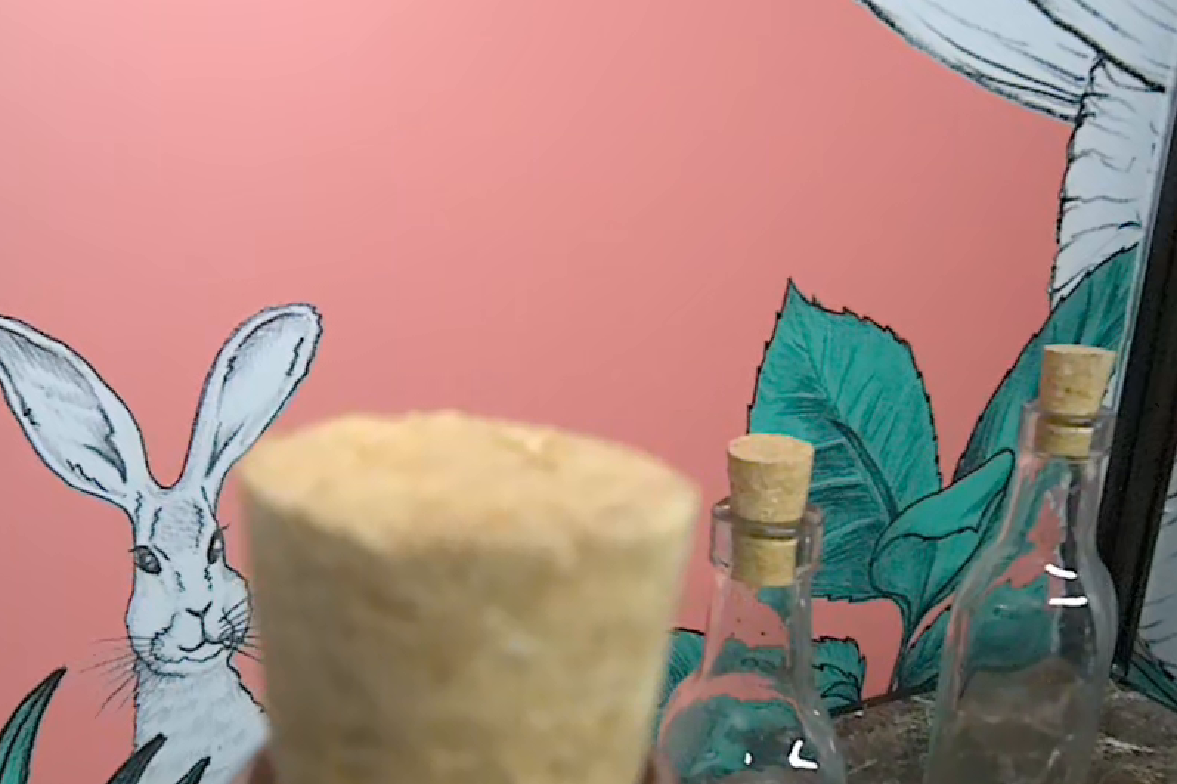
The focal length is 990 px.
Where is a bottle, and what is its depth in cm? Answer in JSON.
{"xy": [1028, 632], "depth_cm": 36.4}
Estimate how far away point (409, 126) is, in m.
0.498
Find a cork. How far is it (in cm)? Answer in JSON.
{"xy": [467, 552], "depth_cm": 5.4}
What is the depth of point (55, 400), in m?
0.474
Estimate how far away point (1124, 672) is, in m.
0.770
